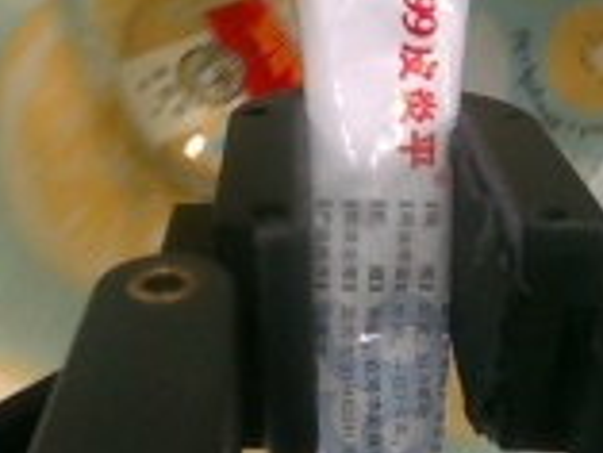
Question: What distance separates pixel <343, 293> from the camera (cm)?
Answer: 8.9 cm

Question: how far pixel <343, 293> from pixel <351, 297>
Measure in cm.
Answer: 0.1 cm

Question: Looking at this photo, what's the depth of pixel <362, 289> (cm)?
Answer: 8.8 cm

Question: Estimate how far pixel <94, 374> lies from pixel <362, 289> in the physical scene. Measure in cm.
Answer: 3.3 cm

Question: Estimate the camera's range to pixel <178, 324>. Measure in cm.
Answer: 7.1 cm

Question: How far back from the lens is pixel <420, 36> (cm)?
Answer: 8.7 cm

